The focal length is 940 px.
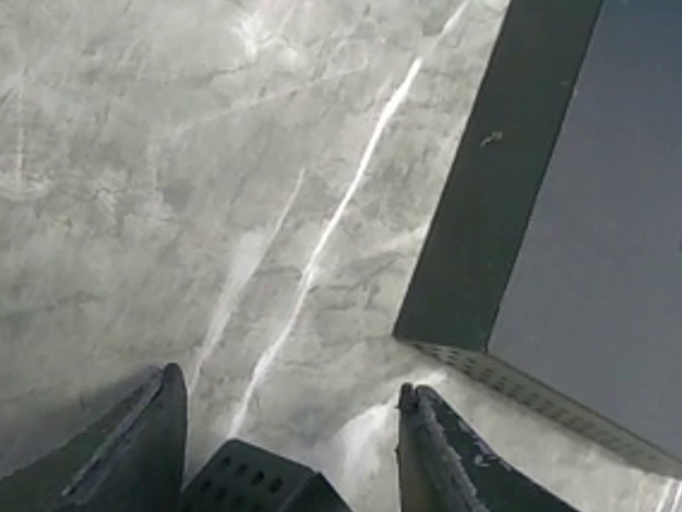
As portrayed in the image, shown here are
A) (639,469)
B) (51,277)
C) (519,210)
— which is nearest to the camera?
(51,277)

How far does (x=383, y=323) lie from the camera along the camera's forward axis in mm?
181

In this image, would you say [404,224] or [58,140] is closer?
[58,140]

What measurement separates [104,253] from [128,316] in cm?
1.1

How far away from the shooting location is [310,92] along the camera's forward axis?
168mm

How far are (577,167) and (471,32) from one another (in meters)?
0.04

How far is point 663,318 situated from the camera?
194mm

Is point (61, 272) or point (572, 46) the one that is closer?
point (61, 272)

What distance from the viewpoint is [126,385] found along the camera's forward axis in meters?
0.15

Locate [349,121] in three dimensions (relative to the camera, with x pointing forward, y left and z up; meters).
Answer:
(0.174, -0.001, 0.025)

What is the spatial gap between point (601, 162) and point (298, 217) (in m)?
0.06

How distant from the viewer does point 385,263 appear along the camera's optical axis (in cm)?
18.1

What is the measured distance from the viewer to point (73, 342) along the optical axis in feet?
0.47

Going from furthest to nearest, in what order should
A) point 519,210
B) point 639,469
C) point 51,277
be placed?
point 639,469 > point 519,210 > point 51,277

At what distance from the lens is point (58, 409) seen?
14.2 cm

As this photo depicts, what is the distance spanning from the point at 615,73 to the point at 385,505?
0.10m

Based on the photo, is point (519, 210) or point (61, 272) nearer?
point (61, 272)

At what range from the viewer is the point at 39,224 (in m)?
0.14

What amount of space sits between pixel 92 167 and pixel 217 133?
2.3cm

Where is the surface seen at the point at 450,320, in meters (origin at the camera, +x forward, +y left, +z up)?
(0.172, -0.020, -0.012)

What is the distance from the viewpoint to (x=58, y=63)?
0.460ft

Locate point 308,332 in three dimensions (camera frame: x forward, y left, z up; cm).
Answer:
(17.0, 0.6, -1.4)
